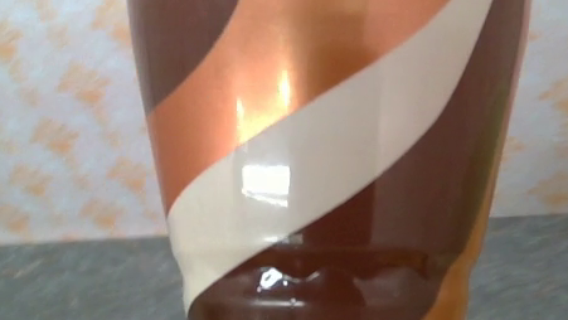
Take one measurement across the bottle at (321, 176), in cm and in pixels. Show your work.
Actual span ≈ 4.3 cm
Edge pixels: (159, 176), (494, 176)
Span in the image = 494 − 159 = 335 px
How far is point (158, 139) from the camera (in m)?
0.061
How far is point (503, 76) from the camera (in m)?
0.062
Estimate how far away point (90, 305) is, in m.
0.577
